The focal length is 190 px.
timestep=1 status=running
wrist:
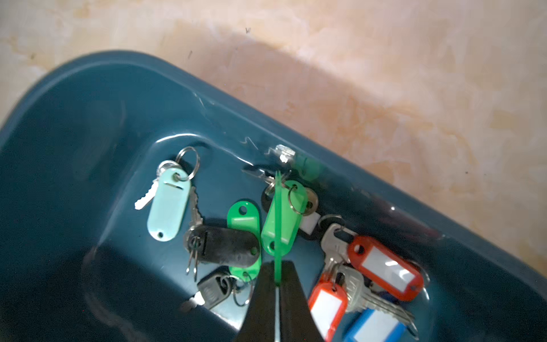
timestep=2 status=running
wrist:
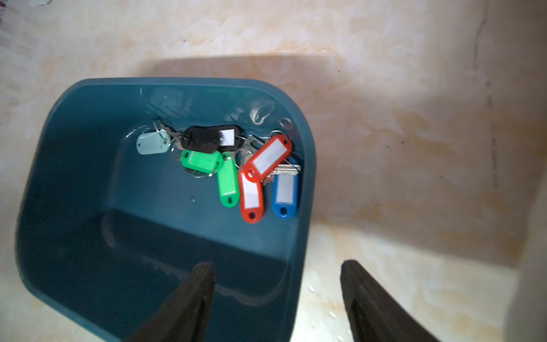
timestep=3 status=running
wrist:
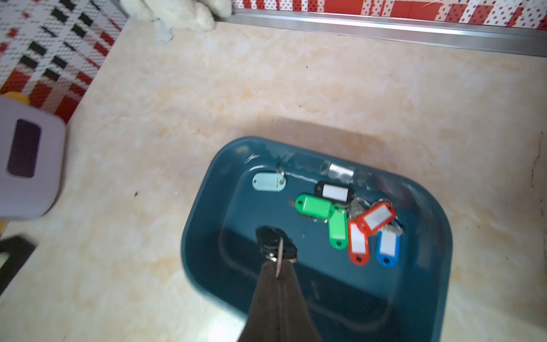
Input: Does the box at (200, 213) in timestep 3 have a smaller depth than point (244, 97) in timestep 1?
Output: No
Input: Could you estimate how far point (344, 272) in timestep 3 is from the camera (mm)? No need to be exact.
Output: 227 millimetres
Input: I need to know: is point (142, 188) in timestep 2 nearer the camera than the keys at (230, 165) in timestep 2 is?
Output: No
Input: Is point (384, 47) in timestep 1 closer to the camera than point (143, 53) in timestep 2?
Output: Yes
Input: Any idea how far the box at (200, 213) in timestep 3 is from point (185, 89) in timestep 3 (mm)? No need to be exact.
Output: 243 millimetres
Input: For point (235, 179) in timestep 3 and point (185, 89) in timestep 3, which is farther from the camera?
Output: Point (185, 89) in timestep 3
